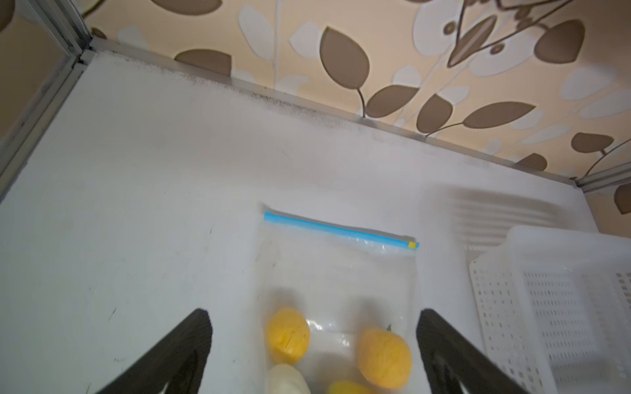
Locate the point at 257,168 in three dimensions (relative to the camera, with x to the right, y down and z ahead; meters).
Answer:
(-0.092, -0.042, 0.353)

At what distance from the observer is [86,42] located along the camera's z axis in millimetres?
364

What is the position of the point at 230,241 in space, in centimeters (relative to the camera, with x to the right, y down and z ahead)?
(-11.6, 5.8, 30.5)

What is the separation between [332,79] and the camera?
405mm

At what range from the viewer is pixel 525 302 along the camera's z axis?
0.914 ft

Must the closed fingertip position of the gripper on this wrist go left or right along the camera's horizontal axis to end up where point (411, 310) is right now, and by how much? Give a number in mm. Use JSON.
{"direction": "right", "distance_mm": 152}

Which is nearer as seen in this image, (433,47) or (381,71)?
(433,47)

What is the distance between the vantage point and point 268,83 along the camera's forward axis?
42.3 centimetres

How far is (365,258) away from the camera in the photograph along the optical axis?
1.153 ft

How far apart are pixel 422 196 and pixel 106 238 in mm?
493

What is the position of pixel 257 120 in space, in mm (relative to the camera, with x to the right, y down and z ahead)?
(-100, -125, 383)

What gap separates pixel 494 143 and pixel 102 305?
2.475ft

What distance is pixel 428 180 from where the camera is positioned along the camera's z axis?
1.465 feet

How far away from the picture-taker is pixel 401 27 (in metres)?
0.321

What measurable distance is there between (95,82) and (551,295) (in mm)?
862

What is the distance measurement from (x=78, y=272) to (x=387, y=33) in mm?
496

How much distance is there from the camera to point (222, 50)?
1.225 feet

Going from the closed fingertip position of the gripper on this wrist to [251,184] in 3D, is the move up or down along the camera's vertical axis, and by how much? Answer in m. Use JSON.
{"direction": "up", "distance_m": 0.069}

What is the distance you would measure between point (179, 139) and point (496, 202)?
62.8 centimetres

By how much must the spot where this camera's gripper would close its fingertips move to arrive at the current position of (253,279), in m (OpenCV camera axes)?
(-0.082, 0.053, 0.203)

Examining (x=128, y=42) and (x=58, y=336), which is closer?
(x=58, y=336)

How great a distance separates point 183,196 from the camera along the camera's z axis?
308 millimetres

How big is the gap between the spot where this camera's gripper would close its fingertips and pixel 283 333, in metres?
0.185

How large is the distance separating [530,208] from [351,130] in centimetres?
45.2

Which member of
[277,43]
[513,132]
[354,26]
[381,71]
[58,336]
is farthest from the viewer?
[513,132]

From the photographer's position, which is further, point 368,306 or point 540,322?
point 540,322

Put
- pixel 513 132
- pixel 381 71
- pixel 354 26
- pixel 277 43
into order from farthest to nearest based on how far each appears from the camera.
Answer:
pixel 513 132
pixel 381 71
pixel 277 43
pixel 354 26
